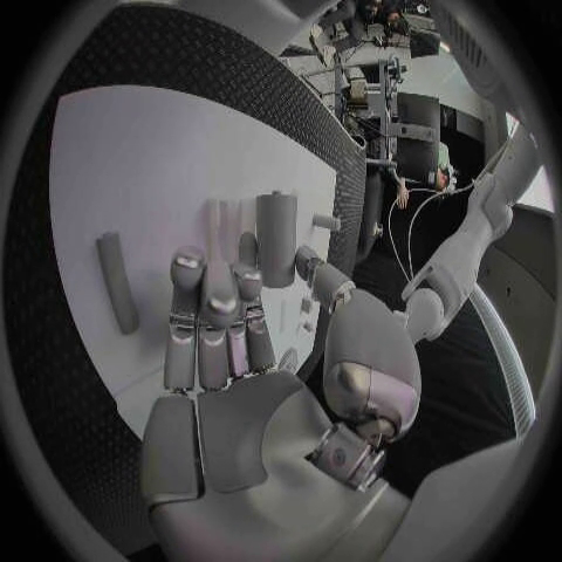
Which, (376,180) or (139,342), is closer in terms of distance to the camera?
(139,342)

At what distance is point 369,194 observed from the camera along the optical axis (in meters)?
1.124

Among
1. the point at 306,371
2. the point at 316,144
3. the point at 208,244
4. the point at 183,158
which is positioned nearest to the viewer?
the point at 183,158

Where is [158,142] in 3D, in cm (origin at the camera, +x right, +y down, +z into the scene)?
(-7.8, -7.4, 7.1)

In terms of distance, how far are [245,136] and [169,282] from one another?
121 millimetres

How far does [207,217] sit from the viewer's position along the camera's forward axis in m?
0.116

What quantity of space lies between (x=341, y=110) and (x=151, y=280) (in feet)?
4.322

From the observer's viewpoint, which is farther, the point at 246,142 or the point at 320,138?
the point at 320,138

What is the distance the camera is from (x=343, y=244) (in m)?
0.436

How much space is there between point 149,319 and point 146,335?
0.039 feet

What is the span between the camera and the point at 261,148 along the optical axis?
0.138 metres

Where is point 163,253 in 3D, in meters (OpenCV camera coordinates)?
(-0.081, -0.015, 0.095)

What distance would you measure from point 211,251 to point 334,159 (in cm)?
28.9

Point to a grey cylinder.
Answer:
[278,238]

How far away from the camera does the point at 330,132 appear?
242 mm

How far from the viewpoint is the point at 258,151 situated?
13.6 centimetres

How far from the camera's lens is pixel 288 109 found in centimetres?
15.0

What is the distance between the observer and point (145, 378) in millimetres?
98
